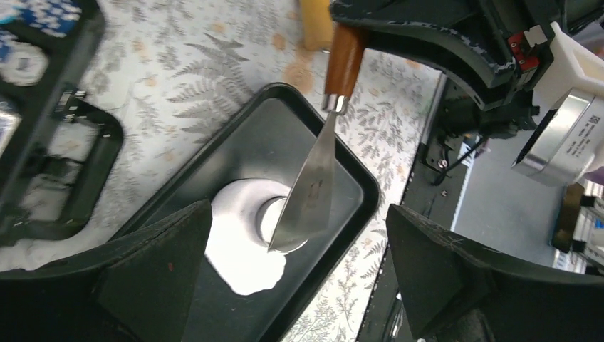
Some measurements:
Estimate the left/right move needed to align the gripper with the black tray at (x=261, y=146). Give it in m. The left-right offset of the black tray at (x=261, y=146) with respect to the end effector is 0.054 m to the left.
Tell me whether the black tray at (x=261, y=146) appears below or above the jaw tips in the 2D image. In the 2D image, the black tray at (x=261, y=146) is above the jaw tips.
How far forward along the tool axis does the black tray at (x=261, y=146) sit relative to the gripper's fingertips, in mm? The black tray at (x=261, y=146) lies ahead of the gripper tips, along the gripper axis, by 208 mm.
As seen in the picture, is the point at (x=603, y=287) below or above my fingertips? The point at (x=603, y=287) appears below the fingertips in the picture.
